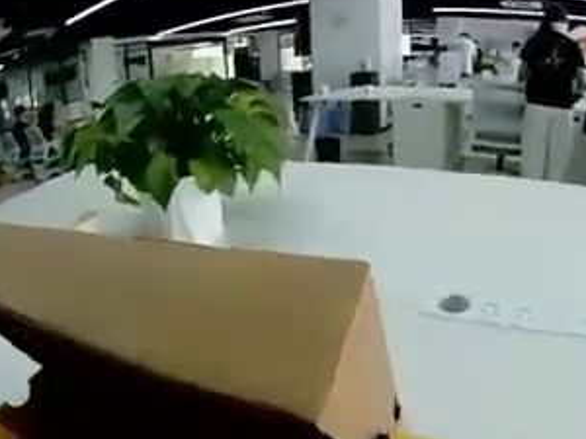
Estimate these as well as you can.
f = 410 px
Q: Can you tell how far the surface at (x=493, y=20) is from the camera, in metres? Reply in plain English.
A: The estimated depth of the surface at (x=493, y=20) from the camera is 5.312m.
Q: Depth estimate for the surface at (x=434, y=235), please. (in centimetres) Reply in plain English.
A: The distance between the lens and the surface at (x=434, y=235) is 65.1cm.
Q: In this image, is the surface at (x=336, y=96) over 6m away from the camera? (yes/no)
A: no
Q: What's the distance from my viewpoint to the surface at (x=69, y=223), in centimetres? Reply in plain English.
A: Looking through the camera, the surface at (x=69, y=223) is about 93.9cm away.
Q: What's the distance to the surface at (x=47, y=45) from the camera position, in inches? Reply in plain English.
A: The distance between the lens and the surface at (x=47, y=45) is 201.7in.
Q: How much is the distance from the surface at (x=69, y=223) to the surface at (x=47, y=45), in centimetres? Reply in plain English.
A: The real-world distance between the surface at (x=69, y=223) and the surface at (x=47, y=45) is approximately 593.6cm.
